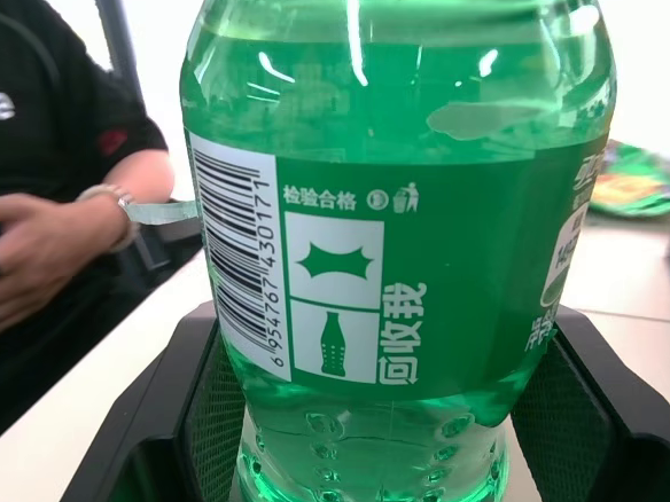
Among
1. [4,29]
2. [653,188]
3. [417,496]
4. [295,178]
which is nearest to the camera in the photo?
[295,178]

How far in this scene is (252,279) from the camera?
57mm

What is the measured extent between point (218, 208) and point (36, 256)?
0.429 m

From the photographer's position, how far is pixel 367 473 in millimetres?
70

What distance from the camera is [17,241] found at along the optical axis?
387mm

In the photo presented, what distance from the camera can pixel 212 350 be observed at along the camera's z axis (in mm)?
70

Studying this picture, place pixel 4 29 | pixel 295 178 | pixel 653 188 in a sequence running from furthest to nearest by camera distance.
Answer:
1. pixel 4 29
2. pixel 653 188
3. pixel 295 178

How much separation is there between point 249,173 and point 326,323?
0.067 feet

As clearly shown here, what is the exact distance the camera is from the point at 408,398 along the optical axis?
2.37 inches

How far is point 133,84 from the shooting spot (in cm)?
97.1

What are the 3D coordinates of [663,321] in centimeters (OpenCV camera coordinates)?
(21.0, 4.5, 28.9)

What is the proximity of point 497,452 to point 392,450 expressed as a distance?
25 mm

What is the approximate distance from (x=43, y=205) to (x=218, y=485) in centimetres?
43.8

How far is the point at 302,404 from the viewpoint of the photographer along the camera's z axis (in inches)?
2.51

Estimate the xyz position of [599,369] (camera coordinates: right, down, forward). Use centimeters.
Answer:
(3.8, 1.7, 6.5)

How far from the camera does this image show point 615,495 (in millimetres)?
61

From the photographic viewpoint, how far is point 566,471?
0.067 metres

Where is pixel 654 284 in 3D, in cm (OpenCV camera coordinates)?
(22.6, 2.4, 32.1)

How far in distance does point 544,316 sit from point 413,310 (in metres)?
0.022

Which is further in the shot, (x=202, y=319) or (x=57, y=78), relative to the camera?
(x=57, y=78)

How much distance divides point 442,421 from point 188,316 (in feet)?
0.146

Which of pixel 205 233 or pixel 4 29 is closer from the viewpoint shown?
pixel 205 233

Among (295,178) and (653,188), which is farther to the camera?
(653,188)
